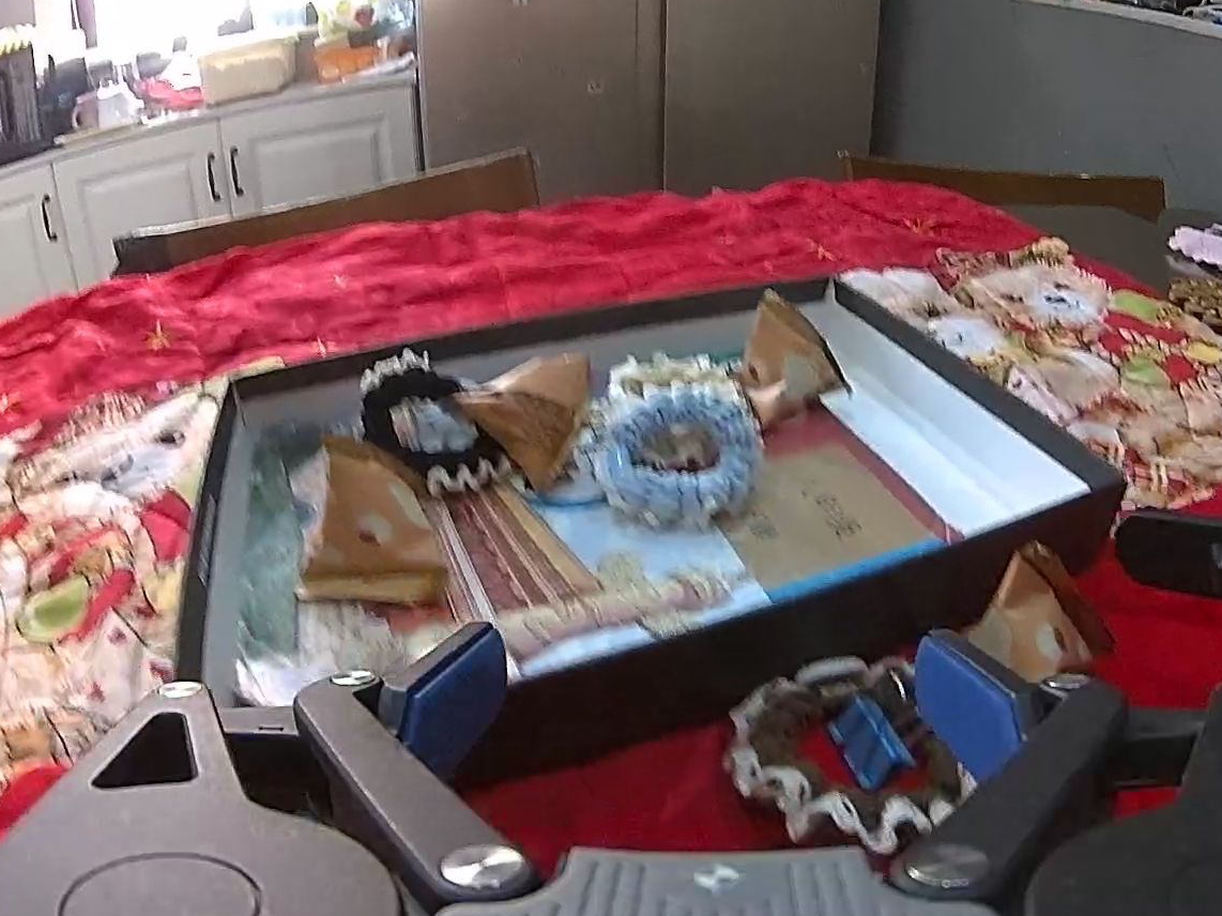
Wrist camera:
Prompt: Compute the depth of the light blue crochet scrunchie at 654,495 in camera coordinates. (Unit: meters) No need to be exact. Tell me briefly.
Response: Somewhere near 0.29 m.

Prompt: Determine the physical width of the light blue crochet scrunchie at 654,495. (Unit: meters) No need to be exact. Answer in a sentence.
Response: That'd be about 0.06 m.

